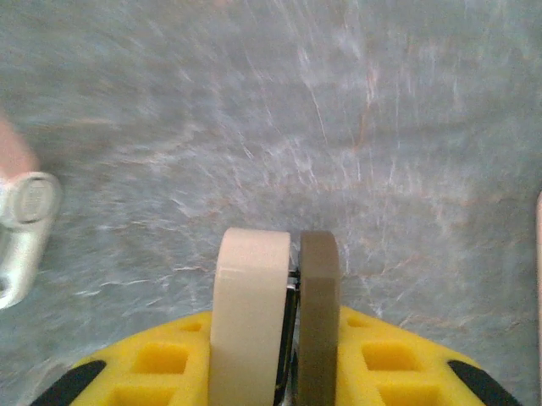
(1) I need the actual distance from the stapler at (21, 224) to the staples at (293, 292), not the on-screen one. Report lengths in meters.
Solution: 0.130 m or so.
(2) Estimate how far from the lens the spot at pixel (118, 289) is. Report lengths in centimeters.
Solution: Estimated at 15.1 cm.
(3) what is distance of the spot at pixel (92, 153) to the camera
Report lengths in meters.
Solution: It's about 0.159 m away.
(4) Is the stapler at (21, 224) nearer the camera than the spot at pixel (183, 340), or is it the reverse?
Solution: Should be the spot at pixel (183, 340).
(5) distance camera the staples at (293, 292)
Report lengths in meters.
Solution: The staples at (293, 292) sits about 0.076 m away.
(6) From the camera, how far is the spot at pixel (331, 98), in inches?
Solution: 6.1 in from the camera.
